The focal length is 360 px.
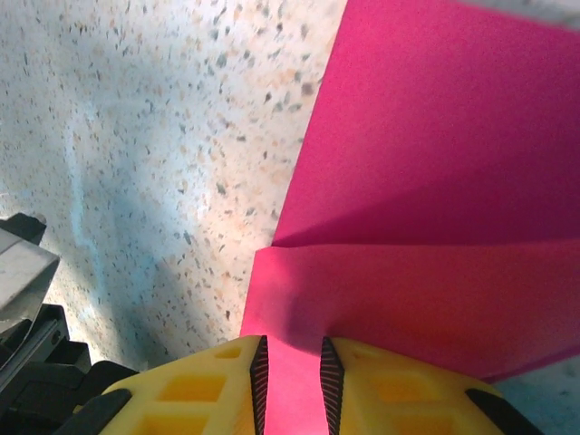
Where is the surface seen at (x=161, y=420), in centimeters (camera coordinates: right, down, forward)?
(-2.1, 3.2, 5.7)

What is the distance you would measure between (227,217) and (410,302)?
0.058m

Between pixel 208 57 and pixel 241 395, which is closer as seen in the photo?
pixel 241 395

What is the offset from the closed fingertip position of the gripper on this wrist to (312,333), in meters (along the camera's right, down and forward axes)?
(0.004, -0.004, 0.002)

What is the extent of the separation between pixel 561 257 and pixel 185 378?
7.0 cm

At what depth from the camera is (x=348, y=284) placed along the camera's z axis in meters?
0.084

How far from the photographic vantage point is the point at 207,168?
0.107 metres

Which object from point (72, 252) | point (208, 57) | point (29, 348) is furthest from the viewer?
point (72, 252)

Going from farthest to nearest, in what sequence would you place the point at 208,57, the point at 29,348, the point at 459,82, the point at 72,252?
the point at 72,252, the point at 29,348, the point at 208,57, the point at 459,82

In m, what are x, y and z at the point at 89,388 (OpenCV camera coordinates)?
(-0.069, 0.057, 0.119)

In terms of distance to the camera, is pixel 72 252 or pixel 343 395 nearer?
pixel 343 395

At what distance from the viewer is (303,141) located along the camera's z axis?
0.084 meters

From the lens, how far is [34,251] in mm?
89

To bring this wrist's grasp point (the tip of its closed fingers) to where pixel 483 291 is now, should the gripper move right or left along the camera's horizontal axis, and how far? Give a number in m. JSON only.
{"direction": "right", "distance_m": 0.034}

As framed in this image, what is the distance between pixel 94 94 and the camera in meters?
0.139

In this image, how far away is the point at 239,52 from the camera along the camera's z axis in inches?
3.52

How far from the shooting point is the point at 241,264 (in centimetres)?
10.8

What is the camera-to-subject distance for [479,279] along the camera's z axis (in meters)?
0.065

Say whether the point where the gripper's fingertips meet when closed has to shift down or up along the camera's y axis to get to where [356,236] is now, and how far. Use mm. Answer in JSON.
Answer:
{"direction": "up", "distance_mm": 31}

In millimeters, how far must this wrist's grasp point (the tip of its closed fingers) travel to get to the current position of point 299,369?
12

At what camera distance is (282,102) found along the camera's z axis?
0.279ft

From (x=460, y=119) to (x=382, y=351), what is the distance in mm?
50

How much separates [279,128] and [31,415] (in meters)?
0.115

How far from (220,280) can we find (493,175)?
8.5 cm

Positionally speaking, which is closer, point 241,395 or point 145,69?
point 241,395

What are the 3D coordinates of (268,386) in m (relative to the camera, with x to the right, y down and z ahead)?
(-0.007, 0.052, 0.112)

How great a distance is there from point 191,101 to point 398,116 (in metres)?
0.064
